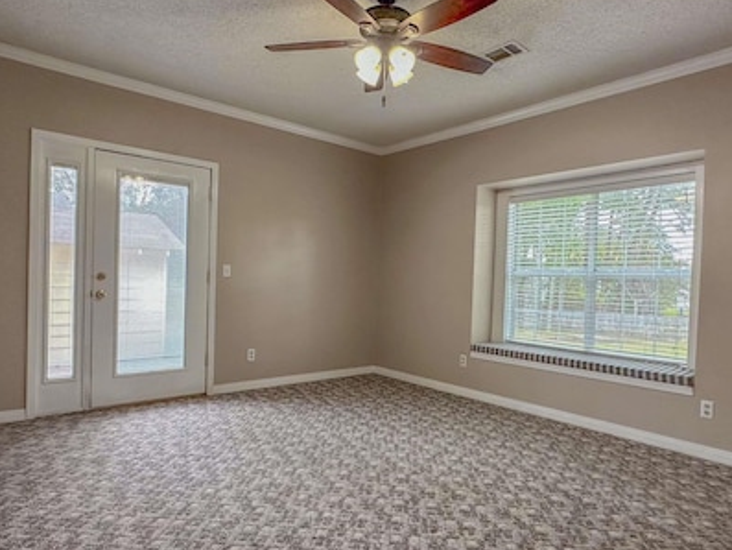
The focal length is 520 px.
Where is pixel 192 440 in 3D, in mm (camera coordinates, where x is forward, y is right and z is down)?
(3518, -1173, 1127)

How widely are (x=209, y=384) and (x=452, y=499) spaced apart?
285 cm

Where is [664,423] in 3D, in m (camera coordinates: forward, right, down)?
(3.56, 2.11, 1.05)

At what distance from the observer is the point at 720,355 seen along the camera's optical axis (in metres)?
3.33

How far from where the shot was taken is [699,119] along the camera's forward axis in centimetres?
349

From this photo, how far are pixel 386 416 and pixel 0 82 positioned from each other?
3745 mm

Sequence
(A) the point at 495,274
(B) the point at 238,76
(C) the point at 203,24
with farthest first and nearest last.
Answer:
(A) the point at 495,274 > (B) the point at 238,76 > (C) the point at 203,24

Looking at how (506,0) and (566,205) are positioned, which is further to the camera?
(566,205)

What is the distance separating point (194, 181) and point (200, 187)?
0.07 meters

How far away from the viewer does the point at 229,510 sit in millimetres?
2492

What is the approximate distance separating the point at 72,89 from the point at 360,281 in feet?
10.6

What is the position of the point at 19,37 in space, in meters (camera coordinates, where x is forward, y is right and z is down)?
(3.61, -2.33, -1.59)

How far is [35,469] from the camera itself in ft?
9.62

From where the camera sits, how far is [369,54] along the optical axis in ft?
8.92

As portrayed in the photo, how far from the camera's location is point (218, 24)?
127 inches

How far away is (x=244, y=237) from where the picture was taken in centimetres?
501

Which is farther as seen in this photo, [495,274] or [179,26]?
[495,274]

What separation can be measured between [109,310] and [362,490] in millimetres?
2657

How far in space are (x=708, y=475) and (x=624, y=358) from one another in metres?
1.13

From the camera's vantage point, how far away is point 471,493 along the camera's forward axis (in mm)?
2730

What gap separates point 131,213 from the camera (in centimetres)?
435

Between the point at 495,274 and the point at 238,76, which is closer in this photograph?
the point at 238,76

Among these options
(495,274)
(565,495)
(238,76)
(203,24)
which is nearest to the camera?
(565,495)
